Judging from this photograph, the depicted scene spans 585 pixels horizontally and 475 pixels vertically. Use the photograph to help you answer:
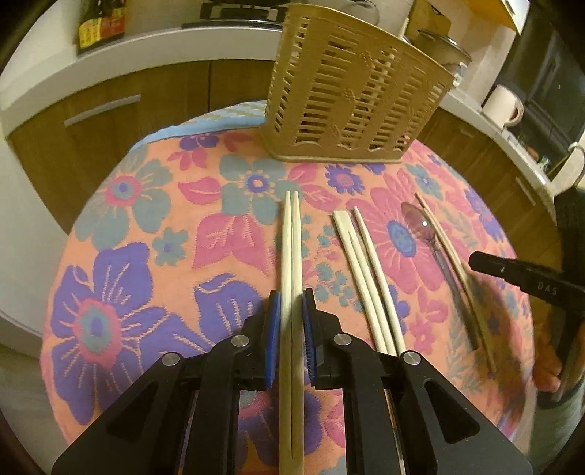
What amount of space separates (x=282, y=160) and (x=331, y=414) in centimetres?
20.6

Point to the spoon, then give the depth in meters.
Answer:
(424,230), 0.200 meters

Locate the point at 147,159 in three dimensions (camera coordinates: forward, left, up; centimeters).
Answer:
(16.6, 13.4, 7.7)

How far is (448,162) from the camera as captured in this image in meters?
0.678

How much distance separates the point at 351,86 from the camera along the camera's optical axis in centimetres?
14.7

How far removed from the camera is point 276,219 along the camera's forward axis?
16.4 centimetres

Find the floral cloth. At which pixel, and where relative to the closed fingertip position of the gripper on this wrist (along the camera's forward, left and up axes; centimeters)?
(127,255), offset (-1.1, 10.9, 2.6)

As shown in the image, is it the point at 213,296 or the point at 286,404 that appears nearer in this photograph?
the point at 286,404

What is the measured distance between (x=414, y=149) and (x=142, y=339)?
40.6 centimetres

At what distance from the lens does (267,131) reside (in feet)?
0.662

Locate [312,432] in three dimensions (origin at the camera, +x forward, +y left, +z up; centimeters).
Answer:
(9.3, -1.2, -10.8)

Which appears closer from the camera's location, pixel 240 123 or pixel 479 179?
pixel 240 123

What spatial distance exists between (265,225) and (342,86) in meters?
0.129

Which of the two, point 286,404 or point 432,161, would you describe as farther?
point 432,161

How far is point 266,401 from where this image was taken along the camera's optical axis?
3.92 inches

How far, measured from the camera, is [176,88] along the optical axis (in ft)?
0.790

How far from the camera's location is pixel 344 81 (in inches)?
5.58

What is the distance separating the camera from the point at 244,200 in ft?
0.546

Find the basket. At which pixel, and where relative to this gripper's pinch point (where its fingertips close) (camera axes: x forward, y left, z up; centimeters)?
(351, 94), offset (2.4, -5.0, 15.9)

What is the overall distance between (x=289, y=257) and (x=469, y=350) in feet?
0.612
